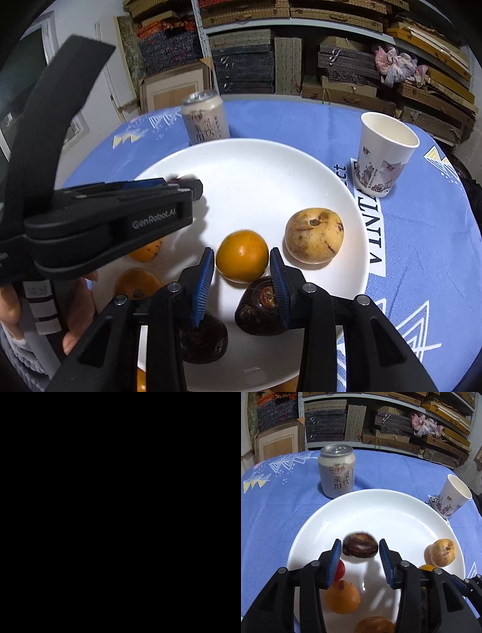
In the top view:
Operator: the bright orange round fruit at (x=243, y=255), width
(in cm)
Robot: Approximately 3.4 centimeters.
Operator: Tell me the distance from the viewpoint to the bright orange round fruit at (x=243, y=255). (in cm)
Robot: Approximately 10.9 centimeters.
